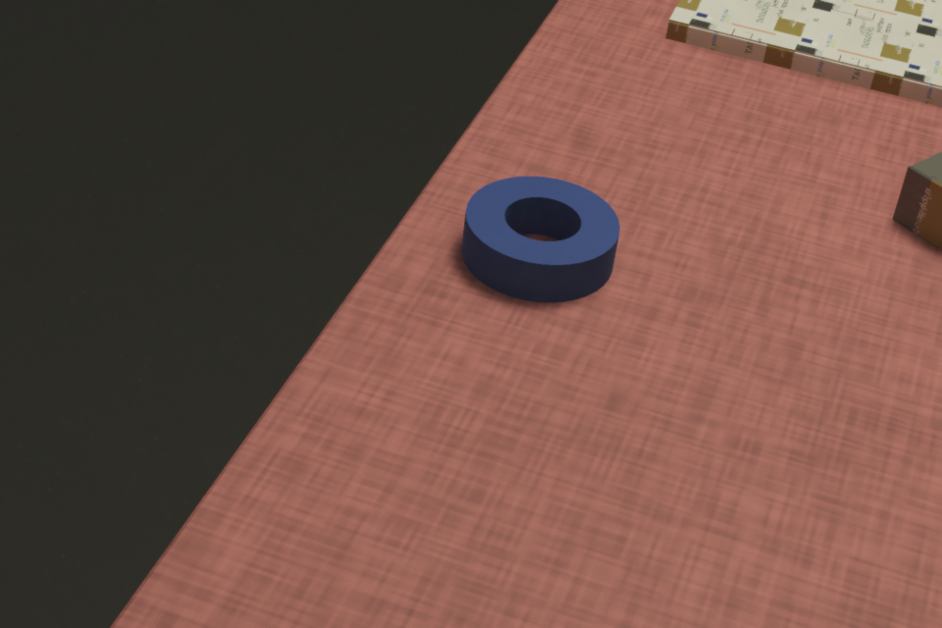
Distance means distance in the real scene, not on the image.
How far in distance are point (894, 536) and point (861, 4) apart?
0.396 metres

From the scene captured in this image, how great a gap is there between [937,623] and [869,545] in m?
0.039

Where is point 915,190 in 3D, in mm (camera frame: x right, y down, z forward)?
(195, -54, 762)

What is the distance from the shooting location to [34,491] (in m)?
1.585

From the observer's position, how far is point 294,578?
0.570 m

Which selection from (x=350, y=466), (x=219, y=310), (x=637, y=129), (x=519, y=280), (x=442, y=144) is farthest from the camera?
(x=442, y=144)

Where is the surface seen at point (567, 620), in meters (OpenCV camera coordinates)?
(0.032, 0.100, 0.567)

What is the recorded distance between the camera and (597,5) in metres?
0.914

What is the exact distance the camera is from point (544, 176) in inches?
30.63

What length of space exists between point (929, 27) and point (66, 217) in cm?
122.9

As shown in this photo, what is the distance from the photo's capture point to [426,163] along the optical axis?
2.086m

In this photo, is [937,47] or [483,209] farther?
[937,47]

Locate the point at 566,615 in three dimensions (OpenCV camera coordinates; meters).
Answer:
(0.031, 0.099, 0.569)

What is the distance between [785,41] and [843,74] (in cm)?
3.4

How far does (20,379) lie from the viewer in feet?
5.592

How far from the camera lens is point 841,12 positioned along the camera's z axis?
0.912 m

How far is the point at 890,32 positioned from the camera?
899 mm

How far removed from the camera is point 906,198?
767 millimetres

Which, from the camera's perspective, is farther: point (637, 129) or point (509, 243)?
point (637, 129)

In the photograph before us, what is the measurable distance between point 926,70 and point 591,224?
9.87 inches

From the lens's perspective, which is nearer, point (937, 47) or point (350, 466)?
point (350, 466)

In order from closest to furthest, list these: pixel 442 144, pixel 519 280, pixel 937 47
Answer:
1. pixel 519 280
2. pixel 937 47
3. pixel 442 144
